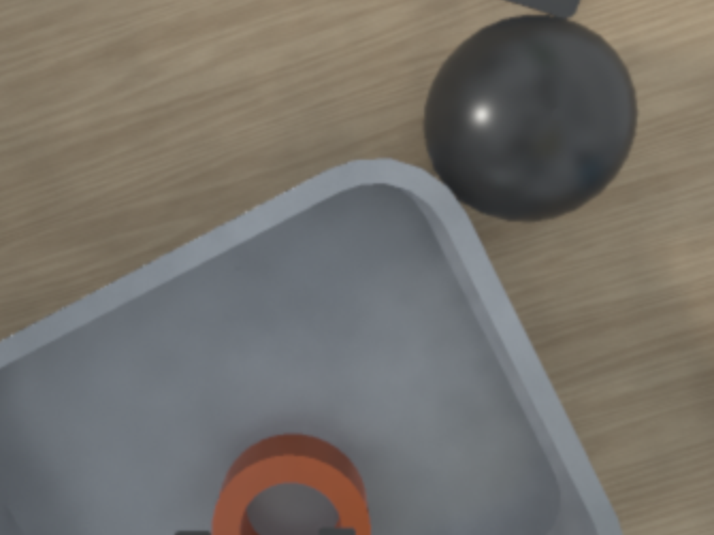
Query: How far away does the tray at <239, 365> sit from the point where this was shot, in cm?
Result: roughly 24.7 cm
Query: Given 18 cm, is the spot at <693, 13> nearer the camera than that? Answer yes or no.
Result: no
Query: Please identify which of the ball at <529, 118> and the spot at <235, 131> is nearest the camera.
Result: the ball at <529, 118>
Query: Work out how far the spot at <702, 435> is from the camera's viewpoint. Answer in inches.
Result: roughly 10.3 in
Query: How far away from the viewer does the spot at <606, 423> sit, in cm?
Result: roughly 25.8 cm
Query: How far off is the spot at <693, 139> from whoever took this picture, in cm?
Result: roughly 24.7 cm
